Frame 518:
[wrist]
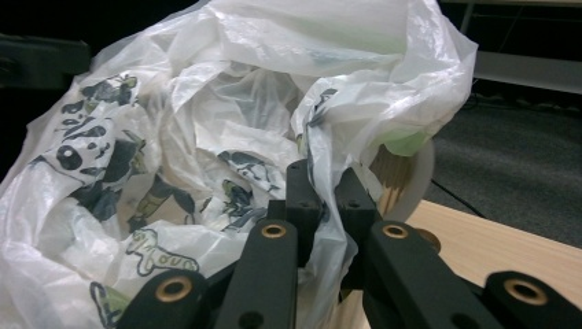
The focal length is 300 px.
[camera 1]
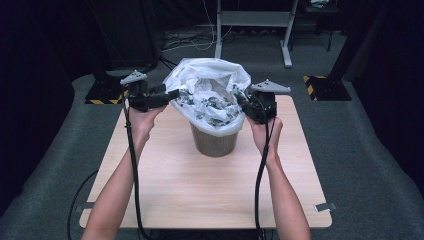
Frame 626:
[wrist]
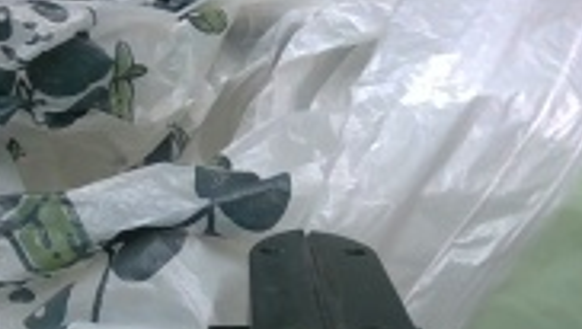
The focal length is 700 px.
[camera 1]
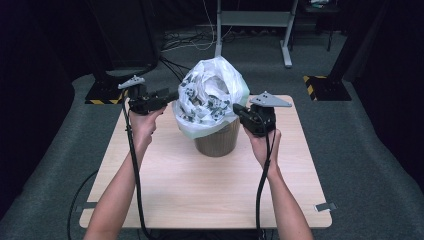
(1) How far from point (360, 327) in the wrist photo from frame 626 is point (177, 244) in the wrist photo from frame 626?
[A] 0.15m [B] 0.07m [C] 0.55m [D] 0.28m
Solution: B
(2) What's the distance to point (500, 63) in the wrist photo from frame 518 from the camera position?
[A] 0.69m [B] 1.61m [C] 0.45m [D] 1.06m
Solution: B
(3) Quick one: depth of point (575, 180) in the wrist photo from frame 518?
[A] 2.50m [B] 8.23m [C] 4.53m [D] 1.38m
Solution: D
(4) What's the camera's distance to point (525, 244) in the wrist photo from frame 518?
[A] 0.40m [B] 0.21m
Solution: A
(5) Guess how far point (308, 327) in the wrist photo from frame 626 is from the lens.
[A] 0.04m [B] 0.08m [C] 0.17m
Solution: B
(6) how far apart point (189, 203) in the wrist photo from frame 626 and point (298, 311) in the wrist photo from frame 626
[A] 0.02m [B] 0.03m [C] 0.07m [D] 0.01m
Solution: C
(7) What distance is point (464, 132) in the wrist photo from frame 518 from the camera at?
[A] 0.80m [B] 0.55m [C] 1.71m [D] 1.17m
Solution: C
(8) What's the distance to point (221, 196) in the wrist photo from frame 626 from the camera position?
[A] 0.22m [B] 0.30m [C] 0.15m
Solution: C
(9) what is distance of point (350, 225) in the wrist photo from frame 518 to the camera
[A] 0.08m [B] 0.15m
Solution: A
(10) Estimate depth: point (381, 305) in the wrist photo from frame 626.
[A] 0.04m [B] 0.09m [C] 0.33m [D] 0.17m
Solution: B
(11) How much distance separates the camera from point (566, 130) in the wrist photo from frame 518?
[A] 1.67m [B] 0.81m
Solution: A
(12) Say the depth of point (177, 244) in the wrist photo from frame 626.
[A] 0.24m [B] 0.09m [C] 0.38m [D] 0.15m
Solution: D
